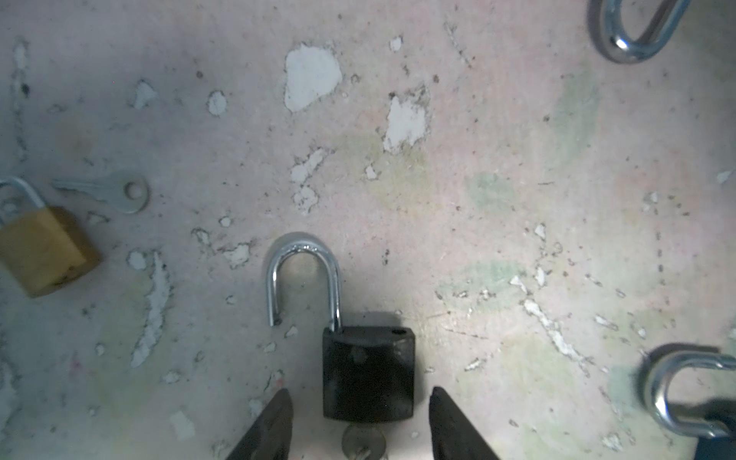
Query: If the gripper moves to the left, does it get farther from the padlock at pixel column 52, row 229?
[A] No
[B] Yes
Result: A
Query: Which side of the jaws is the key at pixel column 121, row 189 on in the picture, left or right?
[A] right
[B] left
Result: B
